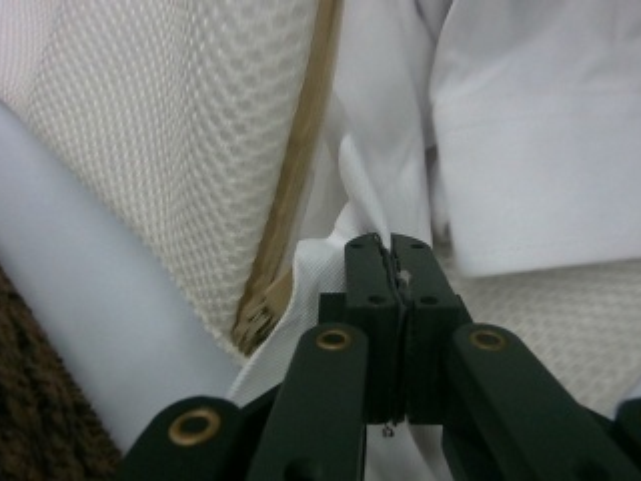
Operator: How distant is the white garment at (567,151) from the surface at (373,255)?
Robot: Roughly 7.3 cm in a straight line.
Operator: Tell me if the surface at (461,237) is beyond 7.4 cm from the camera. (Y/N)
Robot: Y
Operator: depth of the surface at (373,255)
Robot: I'd estimate 9.8 cm.
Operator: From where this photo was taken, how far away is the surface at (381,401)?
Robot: 8.1 cm or so.
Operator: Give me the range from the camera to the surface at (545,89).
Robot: Approximately 13.0 cm.
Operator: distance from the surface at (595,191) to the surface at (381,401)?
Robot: ~8.8 cm
